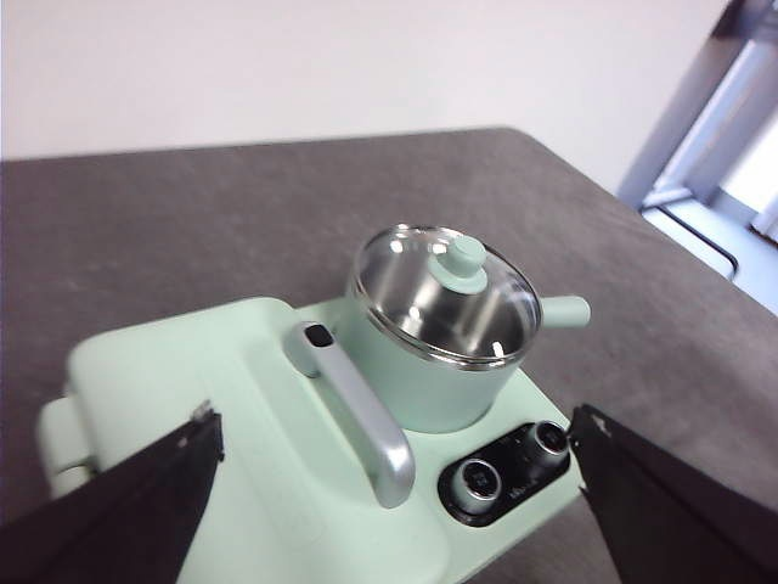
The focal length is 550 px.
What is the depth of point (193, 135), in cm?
74.8
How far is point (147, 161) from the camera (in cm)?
70.1
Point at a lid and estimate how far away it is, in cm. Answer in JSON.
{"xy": [441, 292], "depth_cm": 41.5}
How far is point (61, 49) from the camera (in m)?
0.584
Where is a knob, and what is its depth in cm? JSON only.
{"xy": [477, 486], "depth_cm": 39.0}
